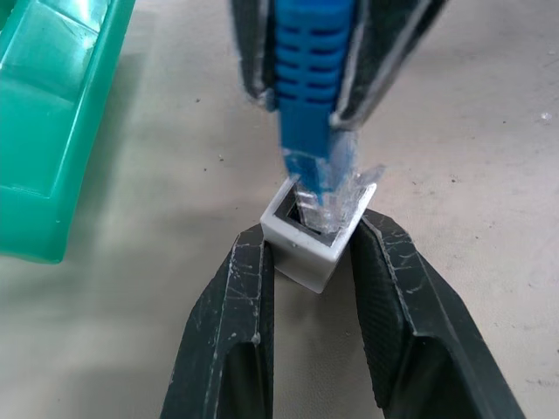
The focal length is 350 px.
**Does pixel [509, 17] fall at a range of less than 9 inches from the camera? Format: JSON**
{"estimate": true}

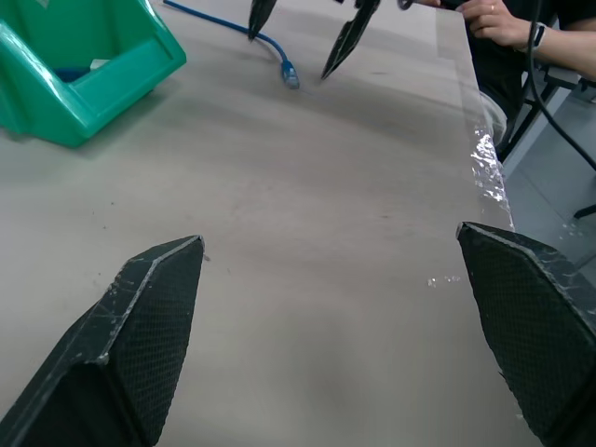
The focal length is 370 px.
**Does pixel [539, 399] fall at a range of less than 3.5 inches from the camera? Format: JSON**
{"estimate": true}

